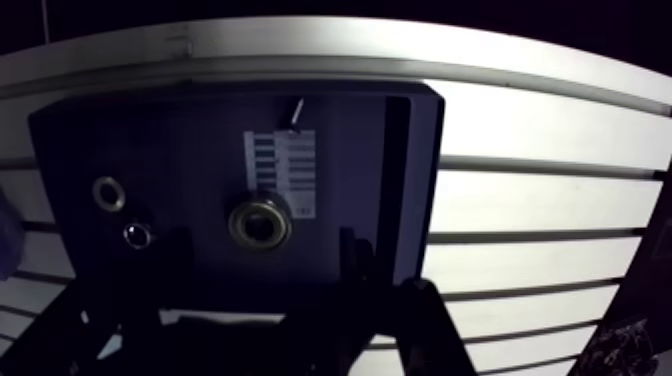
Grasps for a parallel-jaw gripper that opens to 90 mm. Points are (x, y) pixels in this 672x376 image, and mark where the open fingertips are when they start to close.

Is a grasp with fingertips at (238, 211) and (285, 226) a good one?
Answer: No

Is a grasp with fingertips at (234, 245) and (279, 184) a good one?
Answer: Yes

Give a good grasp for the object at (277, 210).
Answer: [[214, 205], [310, 232]]

